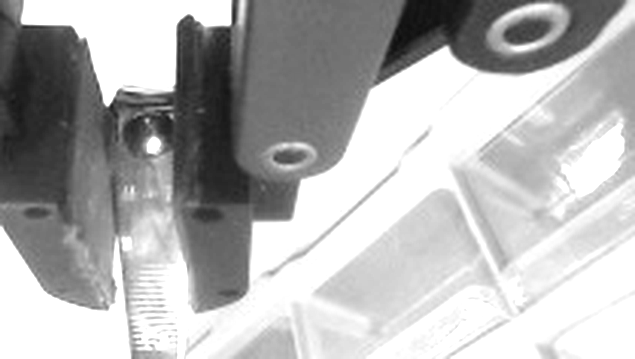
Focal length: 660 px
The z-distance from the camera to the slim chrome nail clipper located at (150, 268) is five inches.
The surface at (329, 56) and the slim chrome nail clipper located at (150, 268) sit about three inches from each other.
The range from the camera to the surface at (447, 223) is twelve inches.
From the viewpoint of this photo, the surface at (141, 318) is five inches away.
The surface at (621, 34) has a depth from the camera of eleven inches.
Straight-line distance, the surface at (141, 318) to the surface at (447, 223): eight inches.
